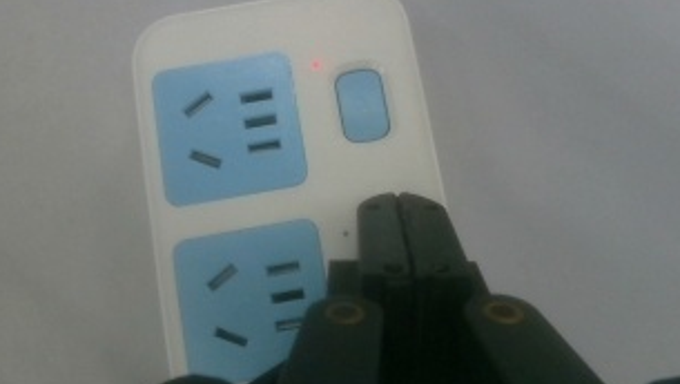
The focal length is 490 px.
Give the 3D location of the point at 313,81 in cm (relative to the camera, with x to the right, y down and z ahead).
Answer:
(-0.7, -2.7, 12.1)

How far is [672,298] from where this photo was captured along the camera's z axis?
0.14 meters

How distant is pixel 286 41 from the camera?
4.83 inches

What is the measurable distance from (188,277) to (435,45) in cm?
10.0

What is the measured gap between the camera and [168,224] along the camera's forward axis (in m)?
0.12

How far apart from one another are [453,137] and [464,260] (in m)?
0.08

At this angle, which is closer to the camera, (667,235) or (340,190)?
(340,190)

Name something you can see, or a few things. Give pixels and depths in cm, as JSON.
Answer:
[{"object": "red light", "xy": [315, 65], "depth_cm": 12.1}, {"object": "power strip", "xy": [250, 135], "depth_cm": 11.8}, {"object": "blue switch", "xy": [362, 103], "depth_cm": 11.9}]

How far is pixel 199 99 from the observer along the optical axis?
0.394 ft

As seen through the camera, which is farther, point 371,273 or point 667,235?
point 667,235

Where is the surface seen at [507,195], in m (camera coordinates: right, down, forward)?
(0.050, 0.001, 0.145)

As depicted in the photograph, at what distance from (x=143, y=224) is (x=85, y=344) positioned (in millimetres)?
38

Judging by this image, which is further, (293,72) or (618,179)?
(618,179)

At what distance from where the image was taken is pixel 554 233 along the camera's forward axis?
0.14 meters

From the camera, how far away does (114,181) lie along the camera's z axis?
148 mm

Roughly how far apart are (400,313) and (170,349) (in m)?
0.06

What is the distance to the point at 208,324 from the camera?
11.1 centimetres

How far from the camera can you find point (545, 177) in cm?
14.5
